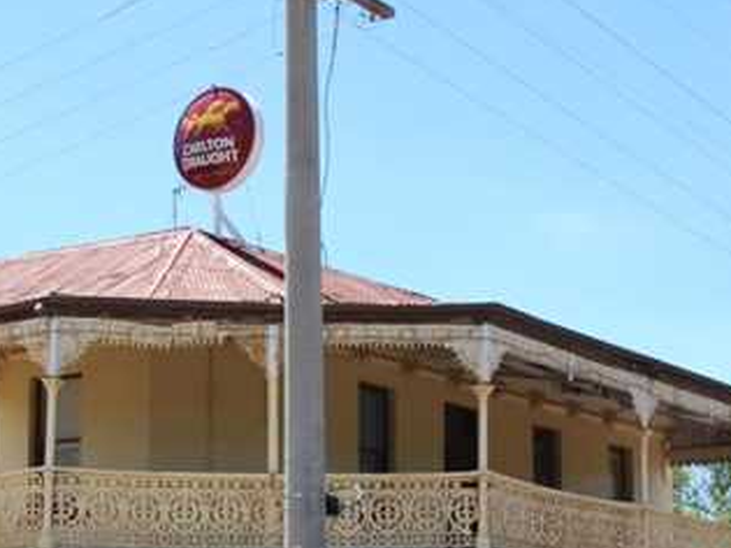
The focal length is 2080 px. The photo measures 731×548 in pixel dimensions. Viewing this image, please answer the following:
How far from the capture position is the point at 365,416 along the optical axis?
92.7ft

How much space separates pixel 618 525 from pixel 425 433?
13.3ft

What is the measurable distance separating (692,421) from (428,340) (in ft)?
30.7

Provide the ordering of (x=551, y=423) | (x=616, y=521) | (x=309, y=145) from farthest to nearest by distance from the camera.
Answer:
(x=551, y=423) > (x=616, y=521) > (x=309, y=145)

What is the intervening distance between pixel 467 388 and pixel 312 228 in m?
9.22

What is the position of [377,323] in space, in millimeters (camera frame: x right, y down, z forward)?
(128, 564, 23526)

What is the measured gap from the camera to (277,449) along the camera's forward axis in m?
23.7

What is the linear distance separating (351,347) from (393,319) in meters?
1.03

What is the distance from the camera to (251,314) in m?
23.5

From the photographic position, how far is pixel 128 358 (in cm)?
2650

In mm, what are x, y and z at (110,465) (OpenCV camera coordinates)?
(-3250, 2440, 26314)

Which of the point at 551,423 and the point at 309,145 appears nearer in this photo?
the point at 309,145

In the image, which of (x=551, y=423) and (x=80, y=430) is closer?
(x=80, y=430)

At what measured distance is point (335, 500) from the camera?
2144 centimetres

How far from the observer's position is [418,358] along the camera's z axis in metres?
27.8

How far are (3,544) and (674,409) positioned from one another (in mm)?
10265

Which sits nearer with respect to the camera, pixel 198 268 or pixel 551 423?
pixel 198 268

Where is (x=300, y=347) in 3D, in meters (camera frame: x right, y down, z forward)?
(-0.65, 0.73, 20.83)

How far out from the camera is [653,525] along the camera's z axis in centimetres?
2663

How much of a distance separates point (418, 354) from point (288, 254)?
6275mm

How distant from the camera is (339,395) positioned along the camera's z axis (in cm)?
2776

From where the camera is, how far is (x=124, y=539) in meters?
22.8

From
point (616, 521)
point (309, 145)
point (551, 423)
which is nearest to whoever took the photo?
point (309, 145)
